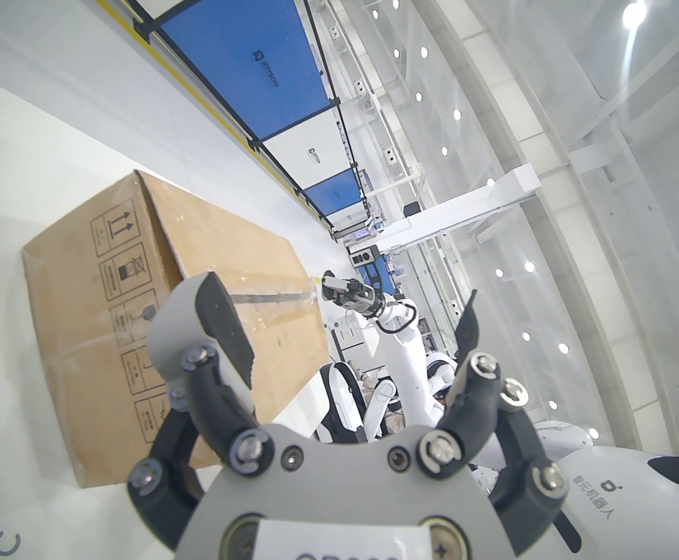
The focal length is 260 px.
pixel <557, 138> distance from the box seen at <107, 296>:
5.54 m
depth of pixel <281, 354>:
0.30 m
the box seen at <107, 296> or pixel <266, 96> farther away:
Pixel <266, 96>
